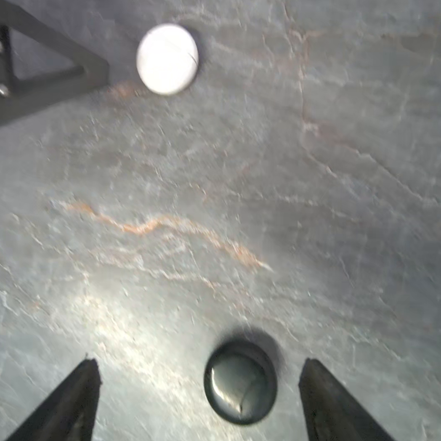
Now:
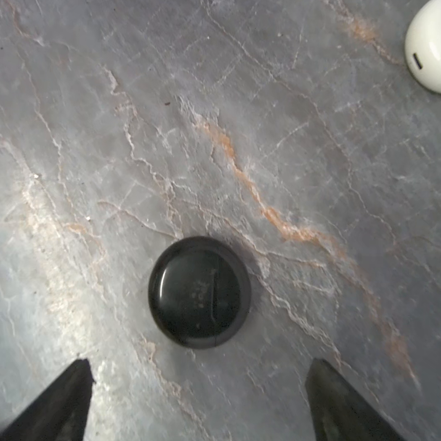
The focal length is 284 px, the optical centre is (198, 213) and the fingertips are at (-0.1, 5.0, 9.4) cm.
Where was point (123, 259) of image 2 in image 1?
[65, 306]
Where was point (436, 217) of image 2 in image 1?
[221, 159]
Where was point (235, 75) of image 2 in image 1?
[71, 168]
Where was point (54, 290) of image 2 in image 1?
[40, 346]
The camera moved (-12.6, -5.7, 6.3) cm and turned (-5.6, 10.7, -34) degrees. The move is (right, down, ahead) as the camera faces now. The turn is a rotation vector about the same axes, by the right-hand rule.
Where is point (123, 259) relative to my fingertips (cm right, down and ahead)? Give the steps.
Same point in image 1: (65, 306)
Lens distortion: small
With the camera's turn undone = (65, 306) rotated by (5.6, -10.7, 34) degrees = (-28, 172)
Shift in x = -28 − 123 = -151 px
Pixels from centre = -28 − 198 = -226 px
Depth = (focal length × move right − pixels from centre × move ahead) ÷ shift = (284 × (-12.6) − (-226) × 6.3) ÷ (-151) = (-3578.4 − (-1423.8)) ÷ (-151) = -2154.6 ÷ (-151) = 14.3 cm
Right of the camera = (x − centre x) × depth ÷ focal length = (123 − 198) × 14.3 ÷ 284 = -3.8 cm
Down from the camera = (y − centre y) × depth ÷ focal length = (259 − 213) × 14.3 ÷ 284 = 2.3 cm
Offset = (right, down, depth) − fingertips = (-3.8, 2.3, 14.3) − (-0.1, 5.0, 9.4) = (-3.7, -2.7, 4.9) cm
Would the fingertips close on that exact spot? no
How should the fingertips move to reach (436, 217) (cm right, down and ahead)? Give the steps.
Same point in image 1: (221, 159)
Lens distortion: small
With the camera's turn undone = (221, 159) rotated by (5.6, -10.7, 34) degrees = (206, 139)
Shift in x = 206 − 436 = -230 px
Pixels from centre = 206 − 198 = 8 px
Depth = (focal length × move right − pixels from centre × move ahead) ÷ shift = (284 × (-12.6) − 8 × 6.3) ÷ (-230) = (-3578.4 − 50.4) ÷ (-230) = -3628.8 ÷ (-230) = 15.8 cm
Right of the camera = (x − centre x) × depth ÷ focal length = (436 − 198) × 15.8 ÷ 284 = 13.2 cm
Down from the camera = (y − centre y) × depth ÷ focal length = (217 − 213) × 15.8 ÷ 284 = 0.2 cm
Offset = (right, down, depth) − fingertips = (13.2, 0.2, 15.8) − (-0.1, 5.0, 9.4) = (13.3, -4.8, 6.4) cm
Would the fingertips close on that exact spot? no
